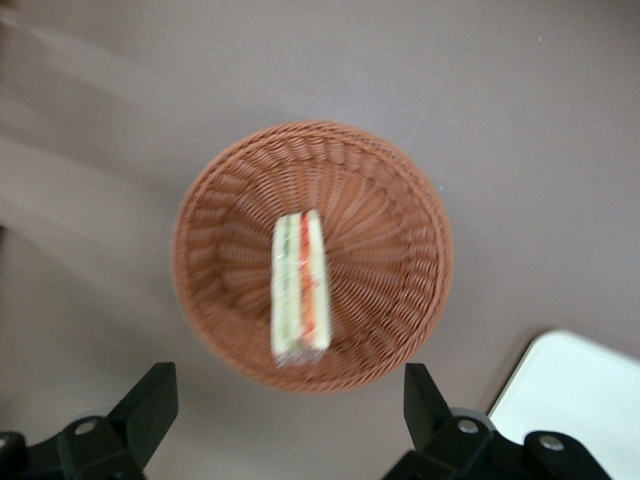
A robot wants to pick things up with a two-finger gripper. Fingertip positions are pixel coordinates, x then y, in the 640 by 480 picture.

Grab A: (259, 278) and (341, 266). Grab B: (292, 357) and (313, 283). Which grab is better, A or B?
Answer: A

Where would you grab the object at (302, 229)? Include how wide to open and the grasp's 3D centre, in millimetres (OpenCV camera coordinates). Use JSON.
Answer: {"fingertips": [[263, 321], [339, 308]], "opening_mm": 74, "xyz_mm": [-20, 65, 366]}

